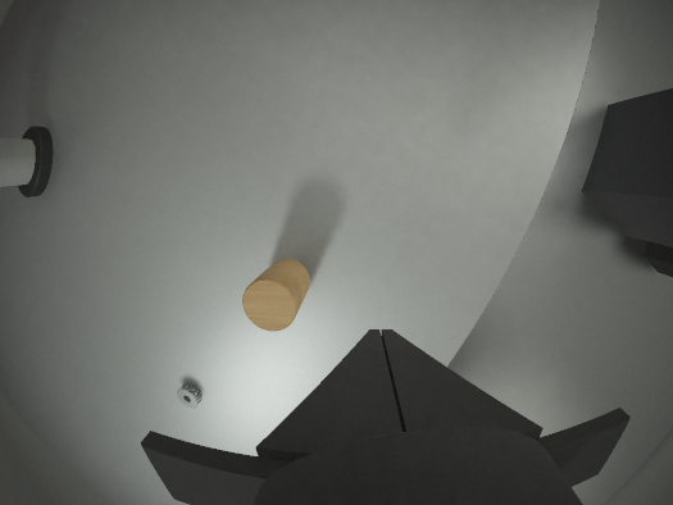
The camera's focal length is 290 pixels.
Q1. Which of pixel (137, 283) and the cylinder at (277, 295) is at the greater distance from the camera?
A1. Pixel (137, 283).

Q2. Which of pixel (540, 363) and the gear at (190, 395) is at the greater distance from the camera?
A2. Pixel (540, 363).

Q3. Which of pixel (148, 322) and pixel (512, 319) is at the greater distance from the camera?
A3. Pixel (512, 319).

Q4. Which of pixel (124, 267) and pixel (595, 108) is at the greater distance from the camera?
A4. Pixel (595, 108).

